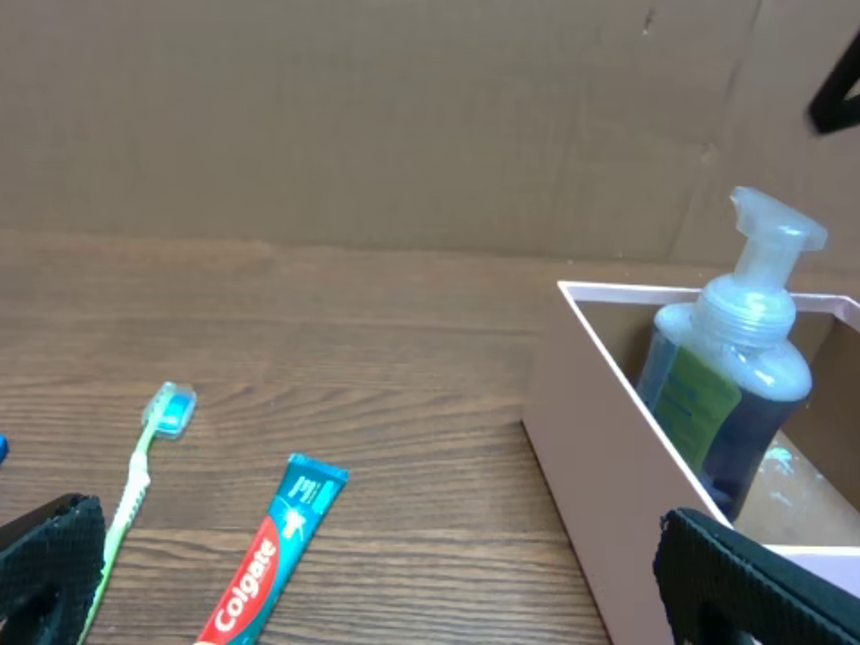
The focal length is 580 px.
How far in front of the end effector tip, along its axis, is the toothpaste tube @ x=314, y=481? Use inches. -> About 7 in
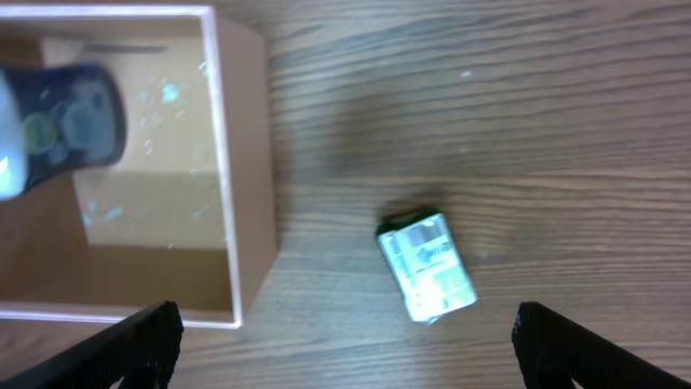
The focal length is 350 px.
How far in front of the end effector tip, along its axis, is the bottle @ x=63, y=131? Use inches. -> About 6 in
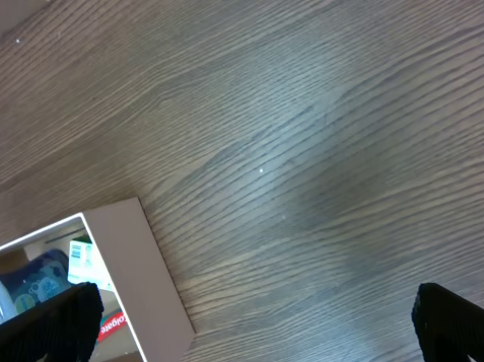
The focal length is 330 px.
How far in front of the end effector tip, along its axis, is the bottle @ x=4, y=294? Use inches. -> About 7 in
